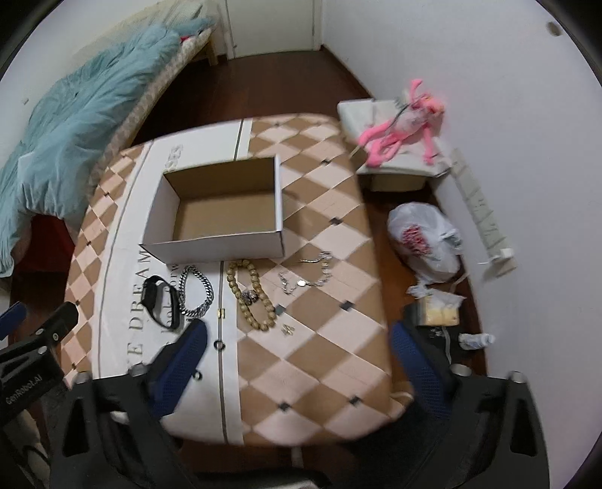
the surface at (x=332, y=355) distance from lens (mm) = 257
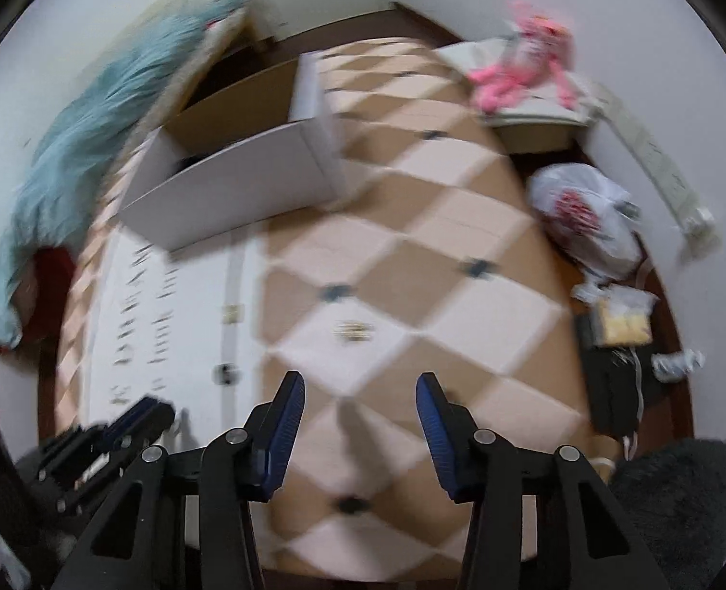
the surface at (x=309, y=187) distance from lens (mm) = 189
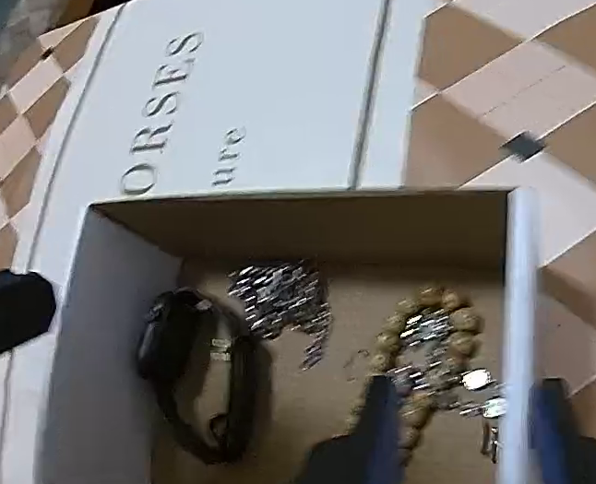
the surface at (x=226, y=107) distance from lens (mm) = 315
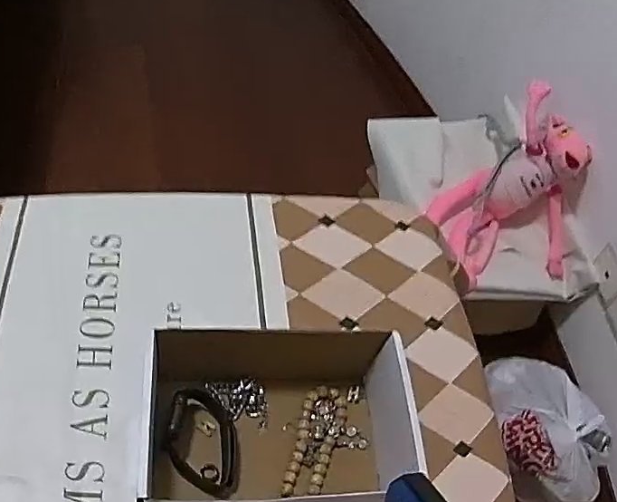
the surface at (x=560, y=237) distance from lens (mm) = 957
